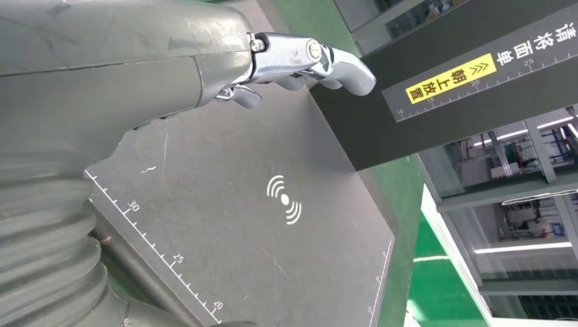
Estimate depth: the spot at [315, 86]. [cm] I'd estimate 39.4 cm.
